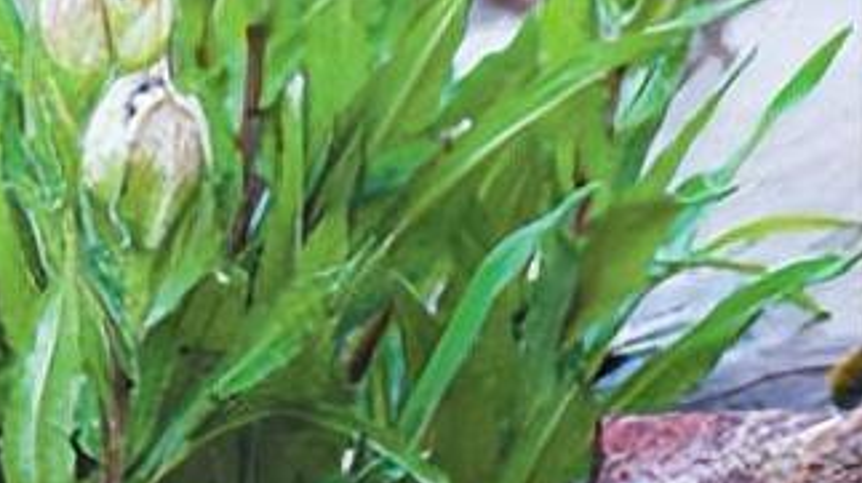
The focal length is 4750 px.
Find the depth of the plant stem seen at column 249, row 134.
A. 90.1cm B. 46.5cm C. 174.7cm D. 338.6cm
A. 90.1cm
